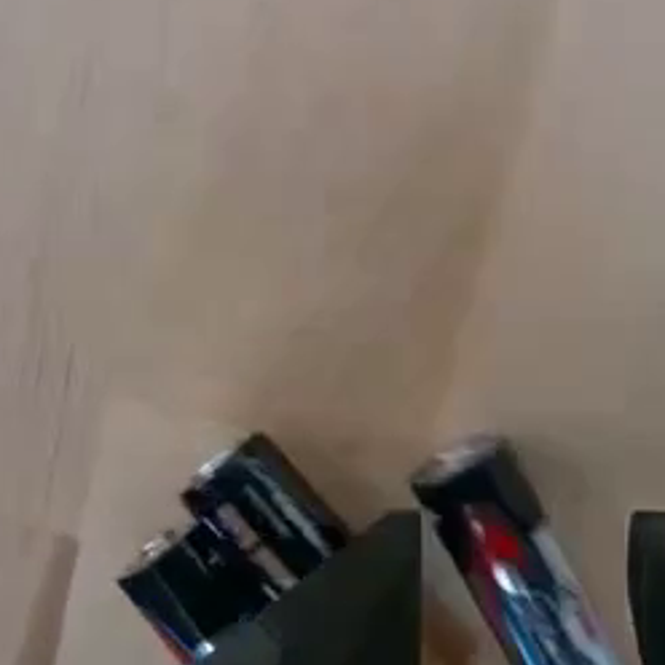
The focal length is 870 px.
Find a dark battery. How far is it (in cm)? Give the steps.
Position in the image: (253, 500)
Endpoints: (231, 542), (304, 479)
Size in the image = sqrt((304 - 231)^2 + (542 - 479)^2) = 96 px
Physical size ≈ 1.3 cm
Distance from the camera = focal length * physical size / size in the image = 870 * 1.3 / 96 = 11.8 cm
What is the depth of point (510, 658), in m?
0.120
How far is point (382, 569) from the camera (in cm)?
8.6
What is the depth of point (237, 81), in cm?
11.3
